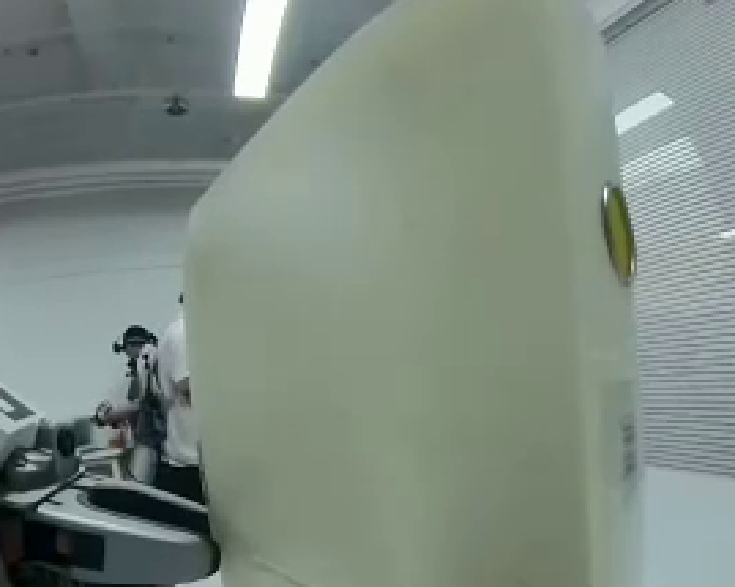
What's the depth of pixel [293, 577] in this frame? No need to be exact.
About 5 inches

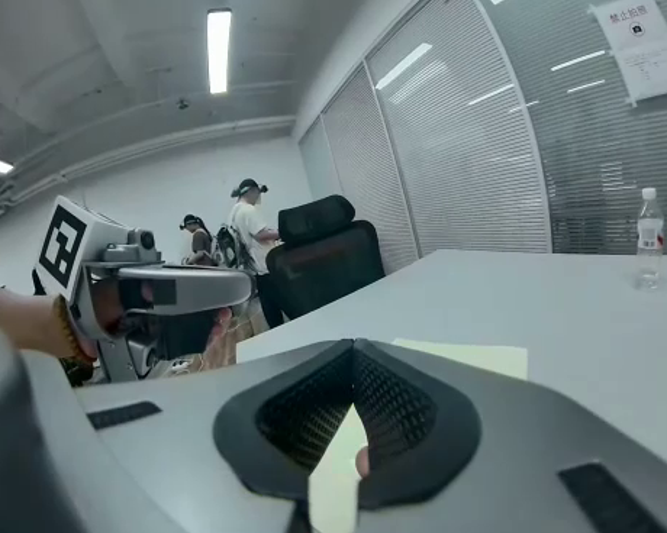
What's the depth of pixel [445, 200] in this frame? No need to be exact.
About 54 inches

